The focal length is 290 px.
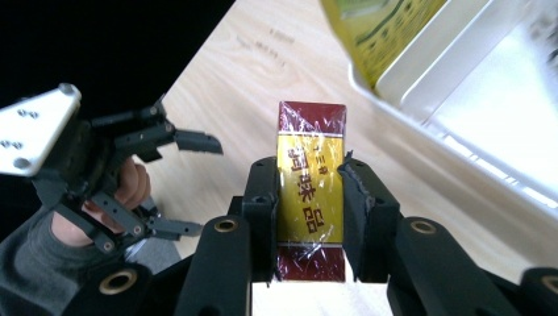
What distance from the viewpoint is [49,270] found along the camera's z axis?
29.6cm

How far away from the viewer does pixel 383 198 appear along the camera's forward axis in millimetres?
76

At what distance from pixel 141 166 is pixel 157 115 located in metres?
0.07

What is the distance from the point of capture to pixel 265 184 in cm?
8.6

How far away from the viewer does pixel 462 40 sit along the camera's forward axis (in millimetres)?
191

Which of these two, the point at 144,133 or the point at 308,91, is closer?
the point at 144,133

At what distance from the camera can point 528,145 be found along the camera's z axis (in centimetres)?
20.1

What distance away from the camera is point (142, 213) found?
229 mm

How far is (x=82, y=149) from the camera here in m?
0.22

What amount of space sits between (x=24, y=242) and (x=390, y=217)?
1.242 ft

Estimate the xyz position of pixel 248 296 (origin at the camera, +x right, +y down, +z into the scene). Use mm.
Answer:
(-6, 26, 53)

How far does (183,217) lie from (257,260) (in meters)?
0.31

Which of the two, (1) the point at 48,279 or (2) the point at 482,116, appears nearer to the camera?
(2) the point at 482,116

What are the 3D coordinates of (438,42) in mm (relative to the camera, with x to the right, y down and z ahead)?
(122, -88, 217)

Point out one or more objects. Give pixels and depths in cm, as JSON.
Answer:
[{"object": "red-and-yellow packet", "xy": [311, 198], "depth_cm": 10.0}]

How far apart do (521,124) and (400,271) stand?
0.684 feet

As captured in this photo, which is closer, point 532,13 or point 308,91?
point 532,13

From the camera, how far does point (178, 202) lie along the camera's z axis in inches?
14.96
